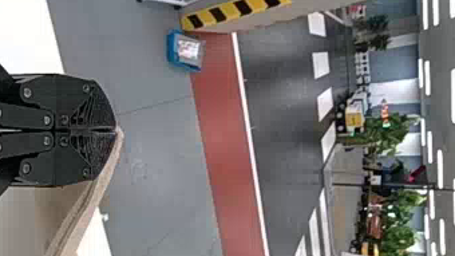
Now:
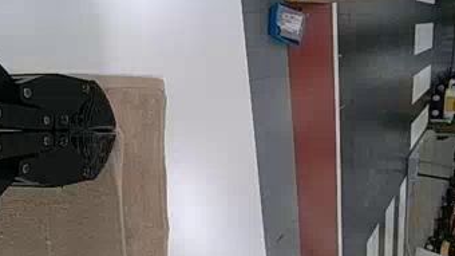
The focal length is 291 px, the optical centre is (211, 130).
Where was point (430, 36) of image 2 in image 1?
[326, 63]
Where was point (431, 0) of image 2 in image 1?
[322, 33]
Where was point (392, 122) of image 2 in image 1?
[303, 139]
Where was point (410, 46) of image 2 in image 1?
[310, 71]
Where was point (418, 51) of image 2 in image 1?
[317, 76]
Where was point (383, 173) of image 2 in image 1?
[301, 186]
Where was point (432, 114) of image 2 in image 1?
[338, 129]
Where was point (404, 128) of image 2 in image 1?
[315, 143]
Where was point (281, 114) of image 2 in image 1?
[190, 137]
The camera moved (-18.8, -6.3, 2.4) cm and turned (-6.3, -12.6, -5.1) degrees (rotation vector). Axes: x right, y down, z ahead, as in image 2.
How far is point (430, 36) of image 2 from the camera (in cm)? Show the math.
Same point in image 1: (326, 63)
Lens distortion: small
With the camera's turn undone = (326, 63) rotated by (6.3, 12.6, 5.1) degrees = (422, 33)
Shift in x = 422 - 430 = -8 px, too small to triangulate
Estimated depth ~ 640.1 cm
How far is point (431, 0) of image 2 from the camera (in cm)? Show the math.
Same point in image 1: (322, 33)
Lens distortion: small
With the camera's turn undone = (322, 33) rotated by (6.3, 12.6, 5.1) degrees = (423, -4)
Shift in x = 423 - 431 = -8 px, too small to triangulate
Estimated depth ~ 618.4 cm
